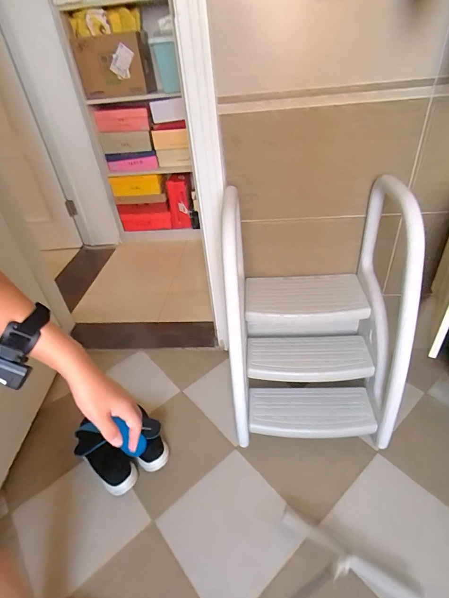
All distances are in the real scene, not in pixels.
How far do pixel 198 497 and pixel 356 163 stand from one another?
99.8 centimetres

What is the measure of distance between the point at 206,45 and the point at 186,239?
1.247 m

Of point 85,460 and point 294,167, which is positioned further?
point 85,460

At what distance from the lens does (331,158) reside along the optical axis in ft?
2.939

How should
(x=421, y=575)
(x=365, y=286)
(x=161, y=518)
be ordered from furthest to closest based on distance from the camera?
(x=365, y=286)
(x=161, y=518)
(x=421, y=575)

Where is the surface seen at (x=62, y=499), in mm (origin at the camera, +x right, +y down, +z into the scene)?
(-464, 575, 960)

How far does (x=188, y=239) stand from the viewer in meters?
1.971

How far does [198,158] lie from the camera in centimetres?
95.5

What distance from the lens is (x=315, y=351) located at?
1.003 meters

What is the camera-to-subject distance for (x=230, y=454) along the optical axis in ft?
3.326

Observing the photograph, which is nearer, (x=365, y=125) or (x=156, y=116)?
(x=365, y=125)

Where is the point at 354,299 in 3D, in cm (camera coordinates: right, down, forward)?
(38.3, 0.2, 98.8)

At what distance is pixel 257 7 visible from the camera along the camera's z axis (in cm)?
76.9

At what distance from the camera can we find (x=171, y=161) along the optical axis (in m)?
1.858

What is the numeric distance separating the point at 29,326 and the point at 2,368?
62 millimetres

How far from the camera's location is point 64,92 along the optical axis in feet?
5.646

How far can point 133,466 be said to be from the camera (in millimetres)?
978

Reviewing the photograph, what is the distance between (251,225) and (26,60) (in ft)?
5.030

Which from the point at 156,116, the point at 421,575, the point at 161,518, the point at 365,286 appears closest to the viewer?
the point at 421,575

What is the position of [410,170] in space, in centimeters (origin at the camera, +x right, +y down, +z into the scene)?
(48.5, -33.4, 87.5)

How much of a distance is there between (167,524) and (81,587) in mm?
225

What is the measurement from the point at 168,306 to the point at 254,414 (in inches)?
30.85
